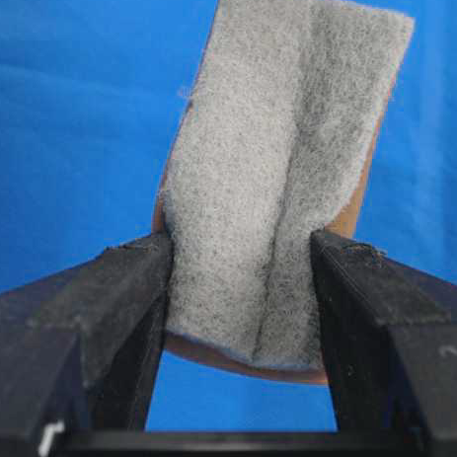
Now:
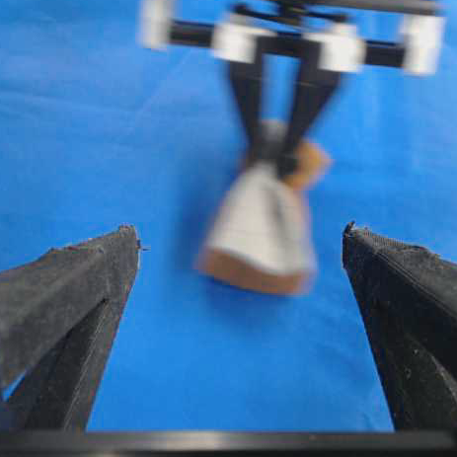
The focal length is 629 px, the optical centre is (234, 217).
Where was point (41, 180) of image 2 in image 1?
[8, 189]
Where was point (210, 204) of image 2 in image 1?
hidden
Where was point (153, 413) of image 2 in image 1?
out of view
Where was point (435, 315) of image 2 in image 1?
on the gripper
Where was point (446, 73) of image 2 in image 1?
out of view
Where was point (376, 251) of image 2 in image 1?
on the gripper
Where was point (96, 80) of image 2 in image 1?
[80, 43]
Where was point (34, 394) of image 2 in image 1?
on the gripper
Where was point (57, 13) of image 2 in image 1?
out of view
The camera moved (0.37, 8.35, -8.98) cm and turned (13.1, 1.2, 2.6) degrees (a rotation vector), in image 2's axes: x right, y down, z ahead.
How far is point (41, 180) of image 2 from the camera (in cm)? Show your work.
Match in image 1: (8, 189)
Lens distortion: small
Corrected for the turn = (8, 189) rotated by (-13.1, -1.2, -2.6) degrees = (-9, 345)
Disparity in y = 345 - 180 = 165 px
Pixels from centre = 345 - 217 = 128 px
Depth = (focal length × move down - pixels from centre × move ahead) / disparity = (629 × 8.35 - 128 × (-8.98)) / 165 = (5252.15 - (-1149.44)) / 165 = 6401.59 / 165 = 38.8 cm
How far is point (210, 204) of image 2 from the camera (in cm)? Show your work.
Match in image 1: hidden, so can't triangulate
Depth ≈ 38.6 cm
